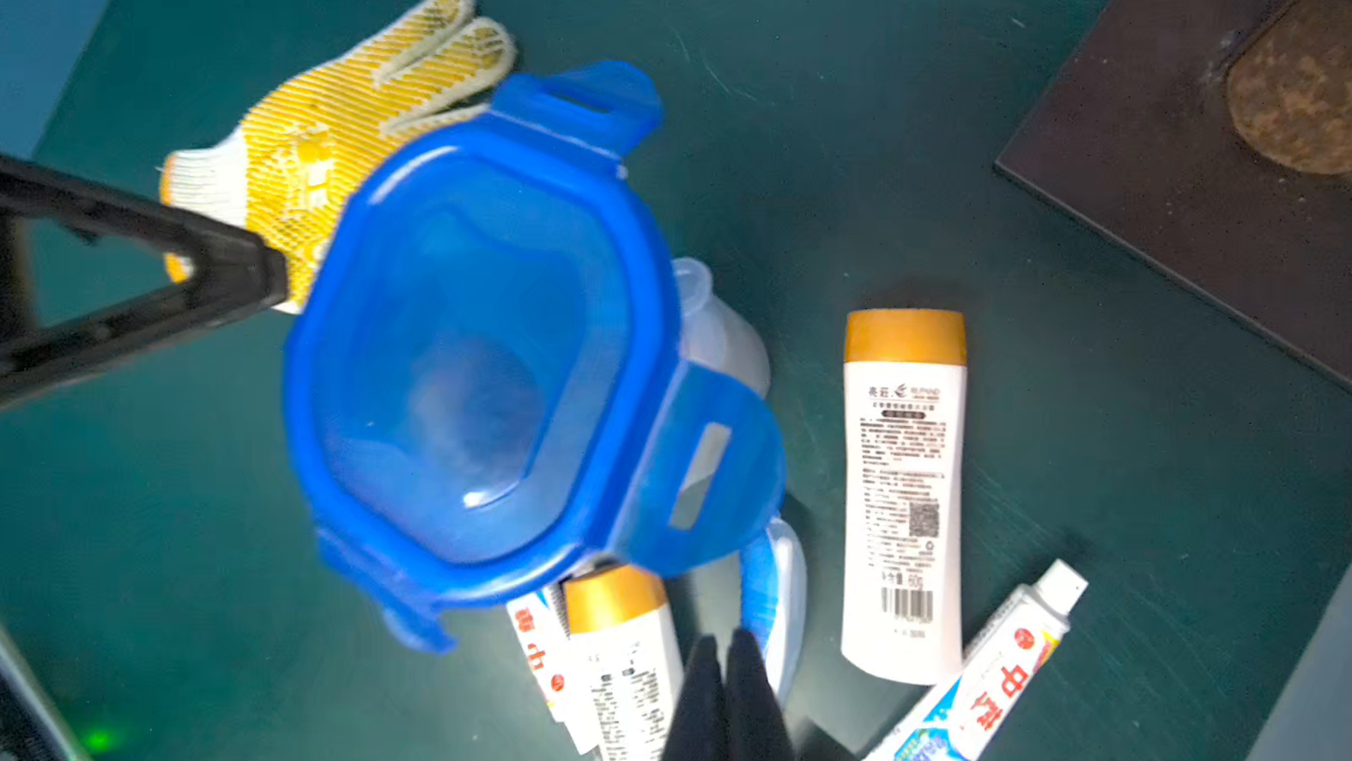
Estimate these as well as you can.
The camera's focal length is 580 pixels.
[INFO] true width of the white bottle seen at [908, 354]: 1.5 inches
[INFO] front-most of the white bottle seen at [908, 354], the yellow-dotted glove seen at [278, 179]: the white bottle
